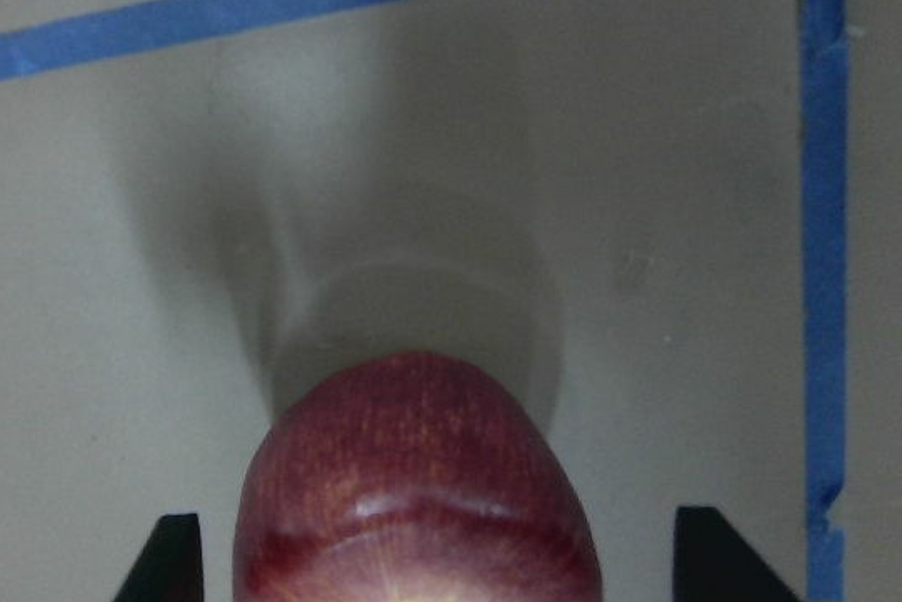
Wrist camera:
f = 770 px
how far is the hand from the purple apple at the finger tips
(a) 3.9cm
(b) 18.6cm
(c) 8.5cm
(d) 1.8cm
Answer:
d
